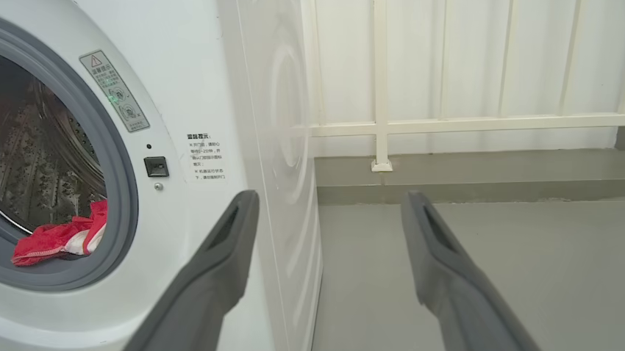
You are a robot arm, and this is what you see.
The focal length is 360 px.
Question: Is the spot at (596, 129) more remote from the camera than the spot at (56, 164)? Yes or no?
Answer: yes

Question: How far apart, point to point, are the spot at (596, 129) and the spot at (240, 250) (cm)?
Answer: The distance is about 148.5 centimeters.

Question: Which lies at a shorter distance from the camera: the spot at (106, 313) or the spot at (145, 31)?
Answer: The spot at (145, 31) sits closer.

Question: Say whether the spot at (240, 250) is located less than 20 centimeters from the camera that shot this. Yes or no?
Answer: yes

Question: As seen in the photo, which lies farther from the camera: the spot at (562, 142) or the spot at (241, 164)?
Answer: Looks like the spot at (562, 142).

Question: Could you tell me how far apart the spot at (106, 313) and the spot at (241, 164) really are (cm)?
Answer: 29.5 centimeters

